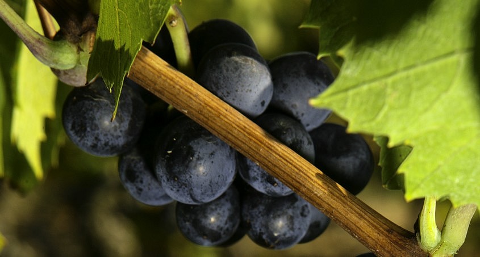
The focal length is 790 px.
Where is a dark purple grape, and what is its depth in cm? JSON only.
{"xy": [193, 163], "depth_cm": 14.4}
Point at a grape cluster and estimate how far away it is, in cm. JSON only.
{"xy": [205, 158], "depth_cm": 14.4}
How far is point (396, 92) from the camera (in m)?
0.11
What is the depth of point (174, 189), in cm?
14.7
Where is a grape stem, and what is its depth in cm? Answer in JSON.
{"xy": [180, 40], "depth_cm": 14.9}
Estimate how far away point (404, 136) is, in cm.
11.6
